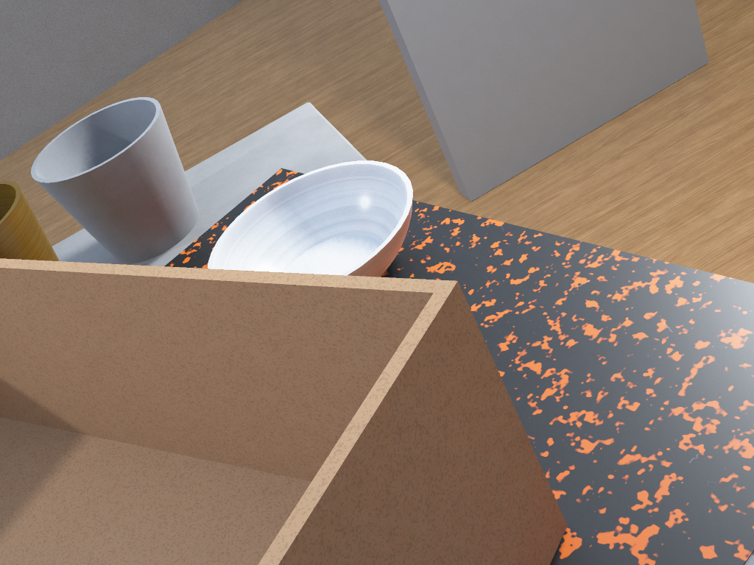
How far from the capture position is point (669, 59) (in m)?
2.27

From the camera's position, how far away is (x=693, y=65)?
229.4 cm

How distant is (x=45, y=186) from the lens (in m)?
0.62

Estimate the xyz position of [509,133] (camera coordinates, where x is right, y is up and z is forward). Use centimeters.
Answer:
(28.4, 31.9, 220.5)

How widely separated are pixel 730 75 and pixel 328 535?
86.03 inches

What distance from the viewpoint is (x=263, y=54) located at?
11.254ft

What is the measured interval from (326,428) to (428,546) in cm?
10.7

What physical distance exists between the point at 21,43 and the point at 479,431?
3.57 m

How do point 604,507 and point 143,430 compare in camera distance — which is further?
point 143,430

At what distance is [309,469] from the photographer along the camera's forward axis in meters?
0.43

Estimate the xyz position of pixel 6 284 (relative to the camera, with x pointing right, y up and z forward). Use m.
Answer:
(-0.162, -0.001, 0.451)

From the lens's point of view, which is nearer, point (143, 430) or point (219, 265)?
point (143, 430)

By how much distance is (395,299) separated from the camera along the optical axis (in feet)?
1.05

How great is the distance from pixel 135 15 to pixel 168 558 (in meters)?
3.56

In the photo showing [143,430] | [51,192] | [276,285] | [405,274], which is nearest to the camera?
[276,285]

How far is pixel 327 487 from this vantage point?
0.864ft

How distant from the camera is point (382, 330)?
0.34 m
